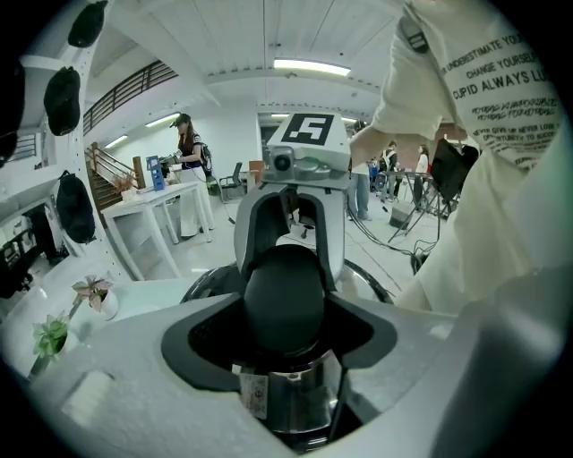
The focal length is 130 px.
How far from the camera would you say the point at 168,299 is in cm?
18.9

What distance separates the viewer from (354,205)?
2.091 meters

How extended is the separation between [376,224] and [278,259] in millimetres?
2401

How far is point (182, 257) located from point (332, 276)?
1734 millimetres

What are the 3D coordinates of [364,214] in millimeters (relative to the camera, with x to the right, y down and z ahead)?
(1397, -220, 2094)

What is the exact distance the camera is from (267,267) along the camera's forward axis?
0.361ft

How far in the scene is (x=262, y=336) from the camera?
7.4 cm

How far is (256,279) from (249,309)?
0.025 meters

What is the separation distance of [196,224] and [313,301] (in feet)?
6.447

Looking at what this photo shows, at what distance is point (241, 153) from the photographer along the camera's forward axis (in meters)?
3.492

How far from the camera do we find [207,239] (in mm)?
1576

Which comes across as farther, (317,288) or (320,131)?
(320,131)

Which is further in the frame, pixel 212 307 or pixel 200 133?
pixel 200 133

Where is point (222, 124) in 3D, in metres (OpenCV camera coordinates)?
(-1.694, -2.885, 3.078)

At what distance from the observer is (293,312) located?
0.081 meters

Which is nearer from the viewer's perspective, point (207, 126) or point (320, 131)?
point (320, 131)

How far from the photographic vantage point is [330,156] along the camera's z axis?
0.126 metres
